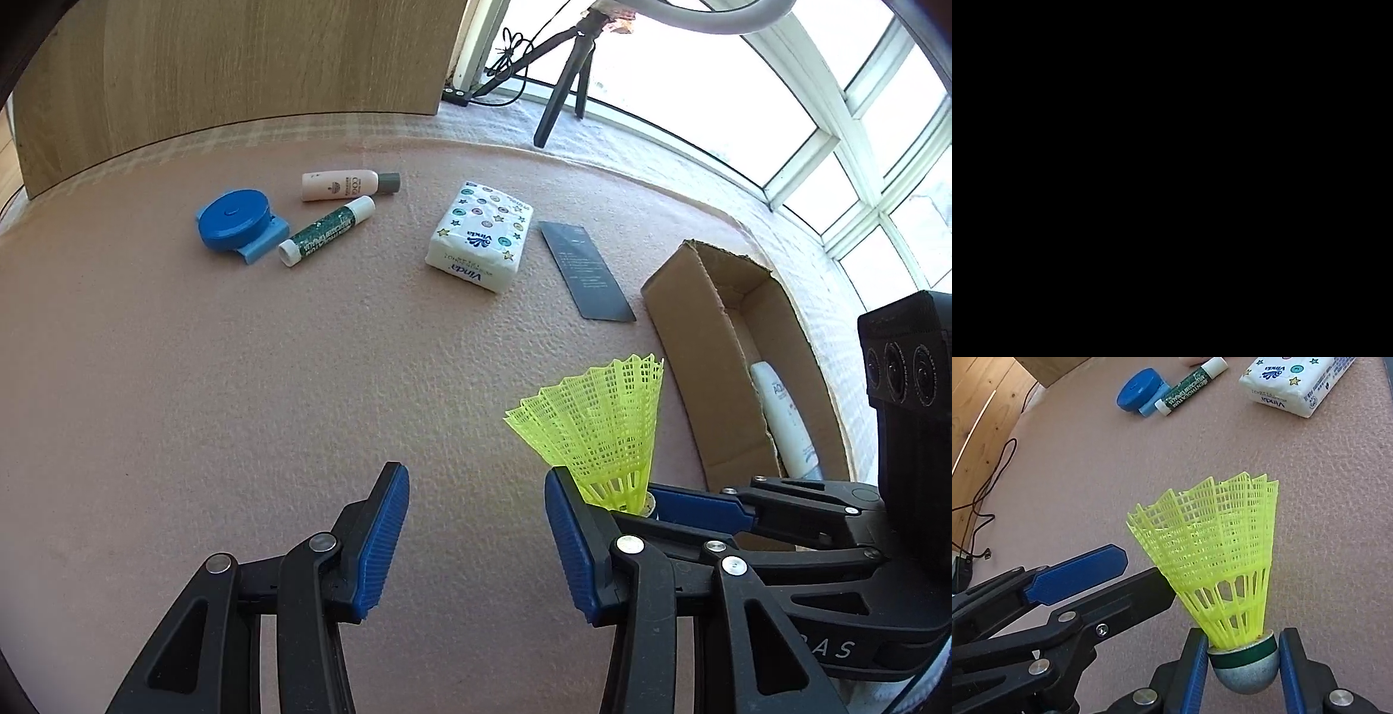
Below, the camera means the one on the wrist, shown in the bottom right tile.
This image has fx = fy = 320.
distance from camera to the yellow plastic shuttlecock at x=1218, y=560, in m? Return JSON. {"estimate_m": 0.104}
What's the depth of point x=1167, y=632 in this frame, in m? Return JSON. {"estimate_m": 0.190}
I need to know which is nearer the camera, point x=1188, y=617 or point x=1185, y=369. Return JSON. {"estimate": "point x=1188, y=617"}
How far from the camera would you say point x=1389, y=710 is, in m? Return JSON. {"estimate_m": 0.100}
